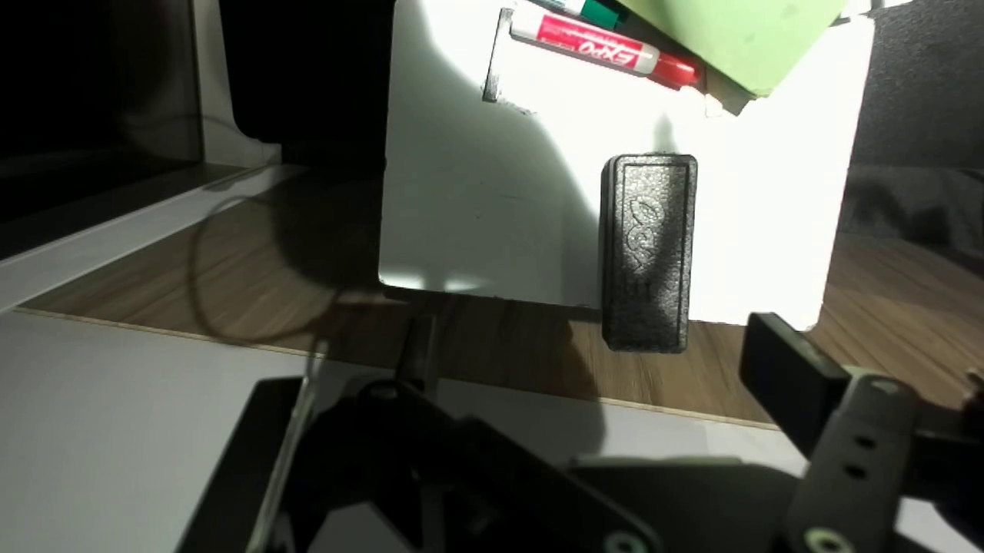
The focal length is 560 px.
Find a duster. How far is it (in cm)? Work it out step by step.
Pixel: (650, 253)
Opposite edges: (640, 351), (650, 153)
Span in pixels = √((650 − 640)² + (351 − 153)²) = 198 px
True span ≈ 12.6 cm
Depth = focal length × true span / span in pixels = 560 × 12.6 / 198 = 35.6 cm
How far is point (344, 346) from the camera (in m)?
0.663
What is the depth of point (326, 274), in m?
0.860
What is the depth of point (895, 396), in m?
0.112
